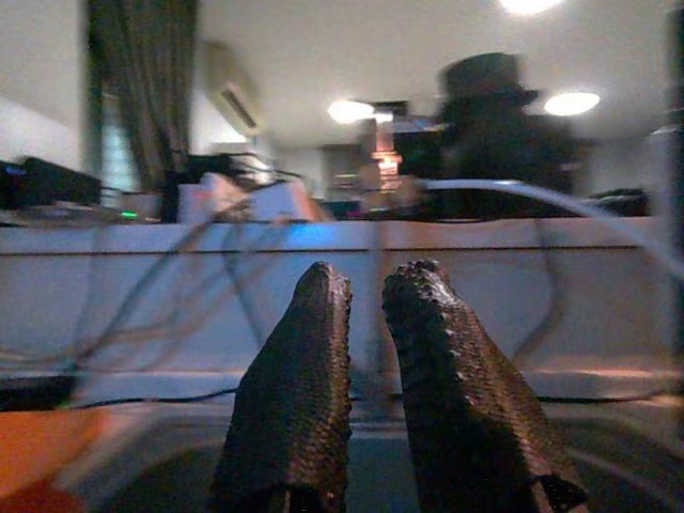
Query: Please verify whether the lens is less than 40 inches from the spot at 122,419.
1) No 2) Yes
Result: 2
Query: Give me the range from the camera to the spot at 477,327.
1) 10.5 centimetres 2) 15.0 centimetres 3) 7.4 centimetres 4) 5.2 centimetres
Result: 3
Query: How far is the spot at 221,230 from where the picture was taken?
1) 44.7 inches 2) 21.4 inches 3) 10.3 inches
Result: 2
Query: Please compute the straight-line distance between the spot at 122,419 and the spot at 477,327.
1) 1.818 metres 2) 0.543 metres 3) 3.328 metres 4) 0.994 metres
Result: 2
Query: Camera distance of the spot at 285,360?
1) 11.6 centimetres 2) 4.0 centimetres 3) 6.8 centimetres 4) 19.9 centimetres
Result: 3
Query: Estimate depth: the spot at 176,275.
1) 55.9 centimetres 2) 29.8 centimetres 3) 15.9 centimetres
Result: 1
